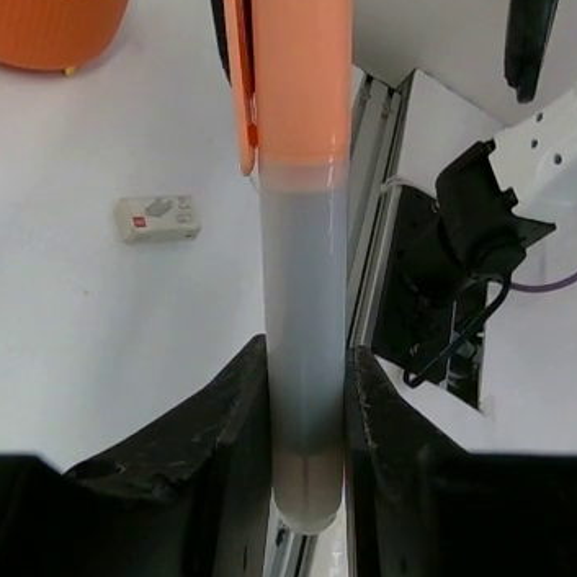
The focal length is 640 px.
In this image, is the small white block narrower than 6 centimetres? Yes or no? Yes
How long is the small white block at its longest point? close to 5.7 centimetres
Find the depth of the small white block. Looks like 45.9 centimetres.
